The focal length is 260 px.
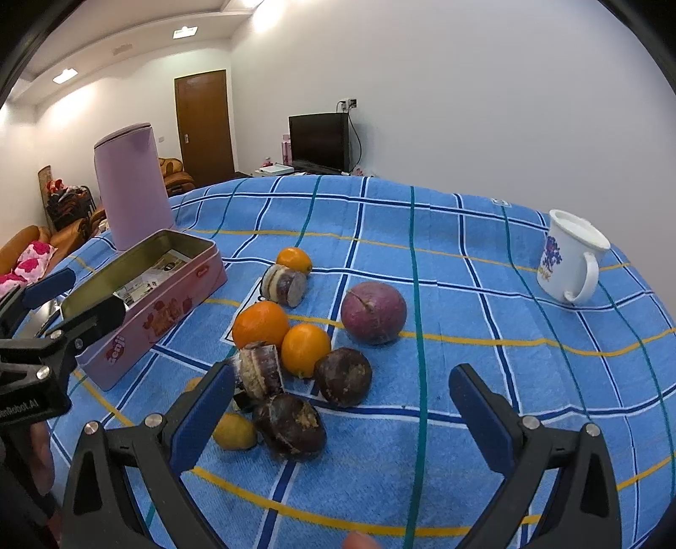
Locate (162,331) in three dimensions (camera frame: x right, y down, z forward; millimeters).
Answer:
(-176, 40, 210)

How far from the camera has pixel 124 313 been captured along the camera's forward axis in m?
0.106

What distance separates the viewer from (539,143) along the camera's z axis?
2.474 feet

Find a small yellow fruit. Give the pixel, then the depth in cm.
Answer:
(235,431), 12.9 cm

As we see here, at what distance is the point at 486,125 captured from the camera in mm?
925

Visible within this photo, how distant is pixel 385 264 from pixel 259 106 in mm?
3317

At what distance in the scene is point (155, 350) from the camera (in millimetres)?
198

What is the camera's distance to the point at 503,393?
0.160m

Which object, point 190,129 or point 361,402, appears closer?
point 361,402

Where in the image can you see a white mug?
(571, 262)

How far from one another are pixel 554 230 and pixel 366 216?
26.7cm

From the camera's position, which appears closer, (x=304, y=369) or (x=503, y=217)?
(x=304, y=369)

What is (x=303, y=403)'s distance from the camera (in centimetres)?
14.0

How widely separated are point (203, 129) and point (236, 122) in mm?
585

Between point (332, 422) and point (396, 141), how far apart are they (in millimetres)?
1641

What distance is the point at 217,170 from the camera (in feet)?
12.068

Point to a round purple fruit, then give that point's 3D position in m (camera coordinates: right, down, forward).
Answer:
(374, 313), at (0.024, 0.016, 0.182)

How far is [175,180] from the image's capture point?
2.630 m

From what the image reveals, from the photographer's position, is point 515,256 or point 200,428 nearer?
point 200,428

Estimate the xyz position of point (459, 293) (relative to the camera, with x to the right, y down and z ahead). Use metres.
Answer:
(0.127, 0.003, 0.259)
